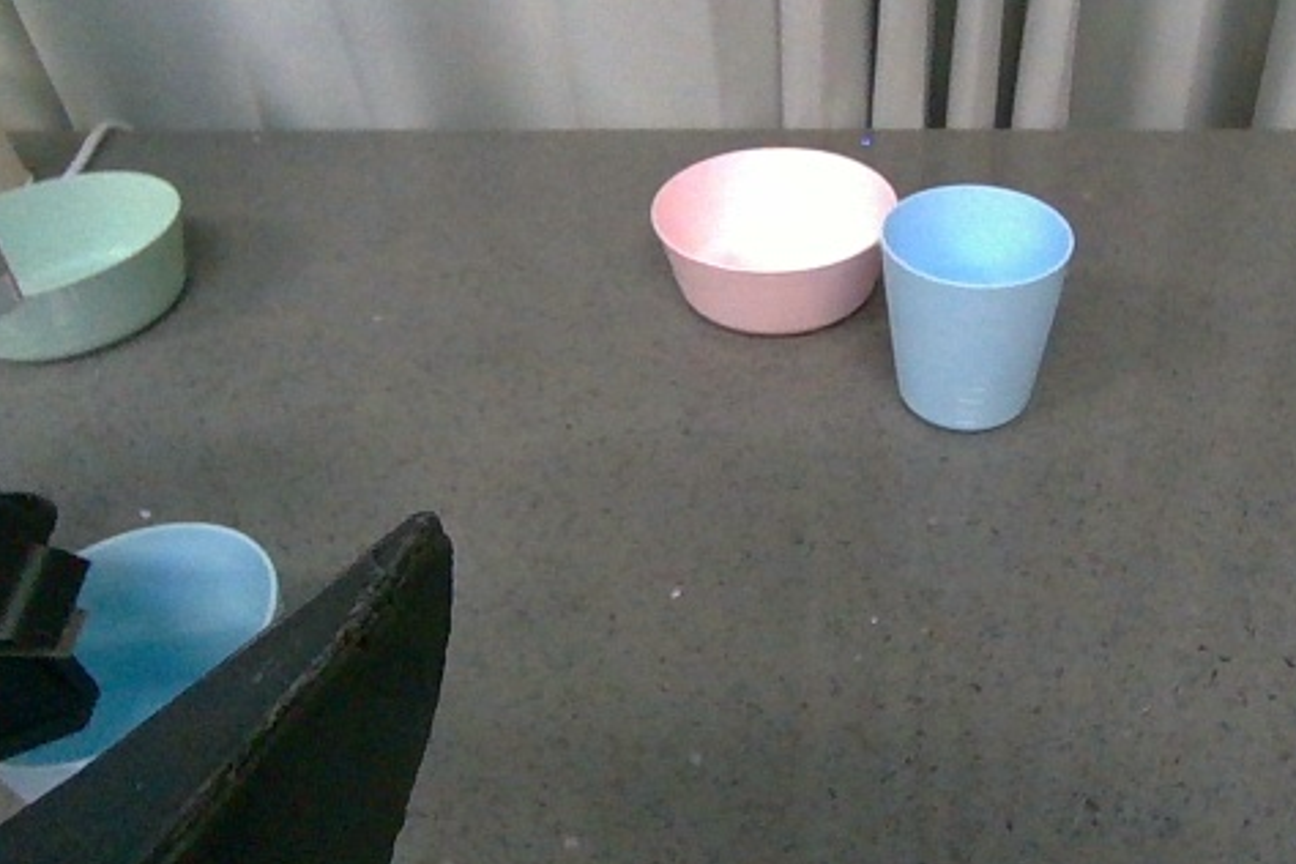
Q1. For my lab report, what is the width of the blue cup seen at <980, 255>, in centimeters?
A1. Roughly 6.5 centimetres.

Q2. How far does the blue cup seen at <980, 255> lie from the point of view of this shot, in centimeters?
A2. Roughly 47.9 centimetres.

